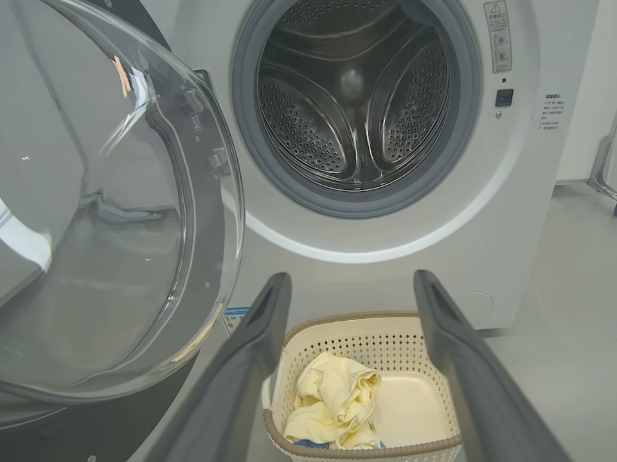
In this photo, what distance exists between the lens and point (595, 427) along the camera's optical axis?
43.1cm

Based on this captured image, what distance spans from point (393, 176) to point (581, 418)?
20.23 inches

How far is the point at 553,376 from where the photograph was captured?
519 mm

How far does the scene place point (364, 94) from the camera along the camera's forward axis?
0.73 m

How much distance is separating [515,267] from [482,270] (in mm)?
60

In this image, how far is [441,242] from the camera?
505 millimetres

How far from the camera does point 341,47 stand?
0.70 meters

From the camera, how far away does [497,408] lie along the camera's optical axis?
5.7cm

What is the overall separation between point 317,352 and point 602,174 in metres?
1.25

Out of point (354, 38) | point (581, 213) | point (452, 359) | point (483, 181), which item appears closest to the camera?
point (452, 359)

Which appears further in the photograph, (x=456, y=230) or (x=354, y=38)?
(x=354, y=38)

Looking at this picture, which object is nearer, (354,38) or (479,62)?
(479,62)

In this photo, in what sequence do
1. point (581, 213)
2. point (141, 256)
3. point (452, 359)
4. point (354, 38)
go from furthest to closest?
point (581, 213) > point (354, 38) > point (141, 256) > point (452, 359)

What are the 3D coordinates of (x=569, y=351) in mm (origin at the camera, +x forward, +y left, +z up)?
(558, -524, -243)

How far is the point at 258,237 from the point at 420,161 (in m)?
0.29

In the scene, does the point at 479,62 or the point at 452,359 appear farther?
the point at 479,62

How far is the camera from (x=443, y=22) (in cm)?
37.2

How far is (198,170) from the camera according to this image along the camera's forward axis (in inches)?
13.92

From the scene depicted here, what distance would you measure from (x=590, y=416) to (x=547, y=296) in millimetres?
309

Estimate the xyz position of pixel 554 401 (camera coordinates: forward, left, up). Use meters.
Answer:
(0.480, -0.428, -0.298)

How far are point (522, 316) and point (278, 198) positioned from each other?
0.60m

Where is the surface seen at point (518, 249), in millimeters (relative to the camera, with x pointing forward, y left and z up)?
(502, -359, -32)

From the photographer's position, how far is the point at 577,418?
0.45 metres
